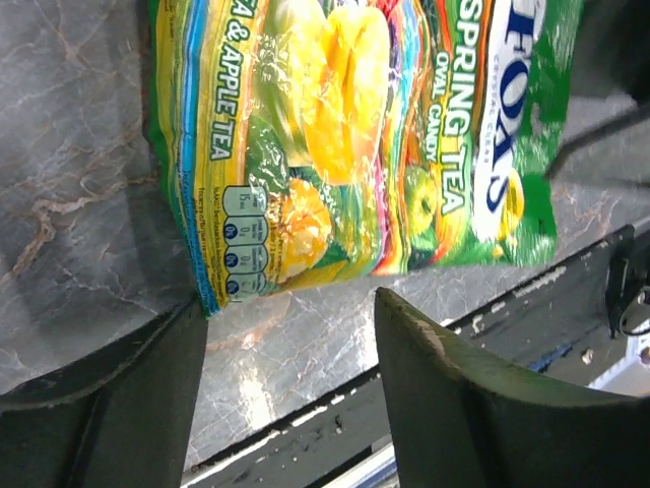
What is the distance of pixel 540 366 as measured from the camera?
28.8cm

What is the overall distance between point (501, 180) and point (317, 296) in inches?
3.33

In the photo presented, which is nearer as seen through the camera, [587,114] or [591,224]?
[587,114]

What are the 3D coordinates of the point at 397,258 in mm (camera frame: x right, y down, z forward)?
(25, 5, 156)

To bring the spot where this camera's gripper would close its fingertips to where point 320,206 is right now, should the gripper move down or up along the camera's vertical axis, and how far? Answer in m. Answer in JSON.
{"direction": "up", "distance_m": 0.030}

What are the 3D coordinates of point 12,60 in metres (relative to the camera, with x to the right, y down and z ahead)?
(-0.078, -0.046, 0.104)

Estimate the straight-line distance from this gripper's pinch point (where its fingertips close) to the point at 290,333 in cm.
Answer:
3.1

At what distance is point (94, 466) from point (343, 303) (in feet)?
0.43

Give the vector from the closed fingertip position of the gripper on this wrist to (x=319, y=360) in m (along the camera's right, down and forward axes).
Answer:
(0.010, 0.030, 0.039)

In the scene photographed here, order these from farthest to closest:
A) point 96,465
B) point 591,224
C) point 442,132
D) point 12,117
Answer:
1. point 591,224
2. point 442,132
3. point 12,117
4. point 96,465

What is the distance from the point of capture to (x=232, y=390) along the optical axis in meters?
0.17

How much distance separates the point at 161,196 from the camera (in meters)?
0.13

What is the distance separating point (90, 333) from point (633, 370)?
1.363ft

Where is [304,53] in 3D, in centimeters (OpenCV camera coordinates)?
(-0.6, -5.2, 12.1)

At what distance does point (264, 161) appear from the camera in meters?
0.12

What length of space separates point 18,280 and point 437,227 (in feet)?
0.44

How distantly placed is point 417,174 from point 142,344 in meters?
0.10

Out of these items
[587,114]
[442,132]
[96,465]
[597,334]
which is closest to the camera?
[96,465]

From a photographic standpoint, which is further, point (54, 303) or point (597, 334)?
point (597, 334)

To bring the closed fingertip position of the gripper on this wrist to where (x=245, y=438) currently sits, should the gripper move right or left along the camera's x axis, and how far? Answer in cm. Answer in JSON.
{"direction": "left", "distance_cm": 2.0}

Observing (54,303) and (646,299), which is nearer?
(54,303)

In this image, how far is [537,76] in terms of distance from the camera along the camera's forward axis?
174mm

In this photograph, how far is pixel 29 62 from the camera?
0.11 metres

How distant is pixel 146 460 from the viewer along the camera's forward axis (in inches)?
3.28

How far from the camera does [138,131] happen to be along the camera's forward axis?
12.4 cm

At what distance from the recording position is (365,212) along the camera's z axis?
0.14 meters

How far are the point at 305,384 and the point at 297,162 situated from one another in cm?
10.2
